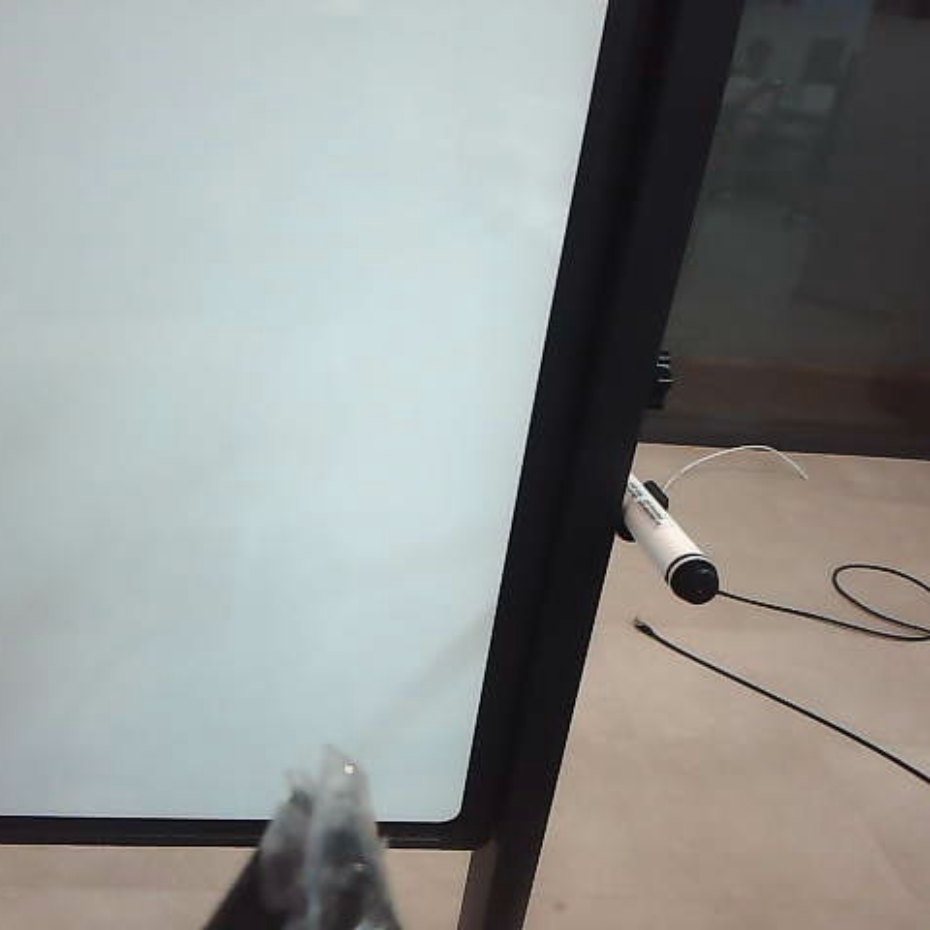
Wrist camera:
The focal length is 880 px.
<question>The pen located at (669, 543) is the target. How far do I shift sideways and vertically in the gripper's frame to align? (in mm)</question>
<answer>Move the gripper 94 mm to the right and 93 mm down.</answer>
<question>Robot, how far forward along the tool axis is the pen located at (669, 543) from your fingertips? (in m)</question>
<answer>That'd be 0.174 m.</answer>
